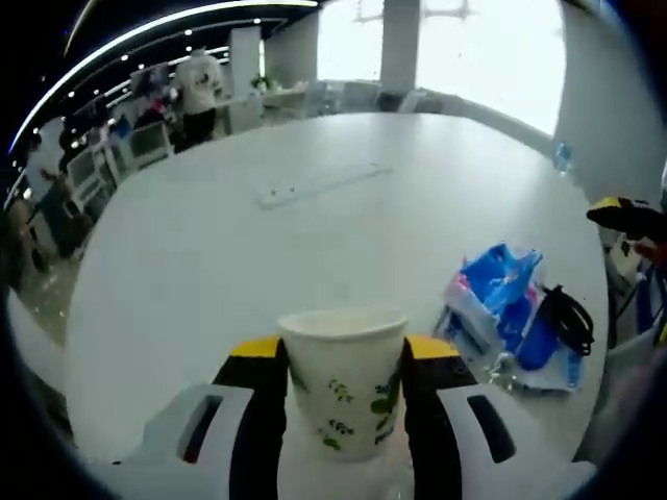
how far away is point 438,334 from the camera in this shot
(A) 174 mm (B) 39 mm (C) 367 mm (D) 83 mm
A
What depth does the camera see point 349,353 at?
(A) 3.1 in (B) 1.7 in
A
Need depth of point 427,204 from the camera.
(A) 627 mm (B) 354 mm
B
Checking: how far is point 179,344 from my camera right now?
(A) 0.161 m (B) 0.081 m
A
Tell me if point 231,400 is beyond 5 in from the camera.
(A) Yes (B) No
B
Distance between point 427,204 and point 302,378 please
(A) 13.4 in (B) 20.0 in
A
